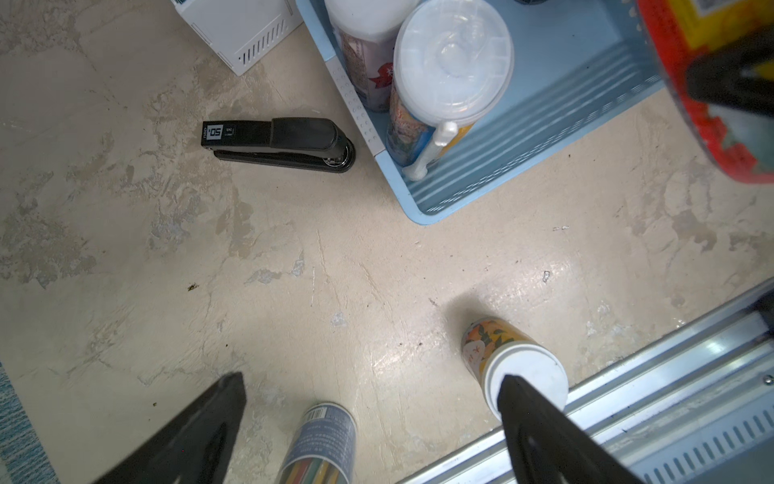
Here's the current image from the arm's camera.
Shift the hand to face the stapler at (281, 142): how much over and up or down, in inches? A rough figure will do. Digits only. Positive means left and up.
Answer:
(+3, +2)
How far ahead along the tool axis is the stapler at (281, 142) from the TCP, in inches? A rough figure will do. Digits only.
Answer:
7
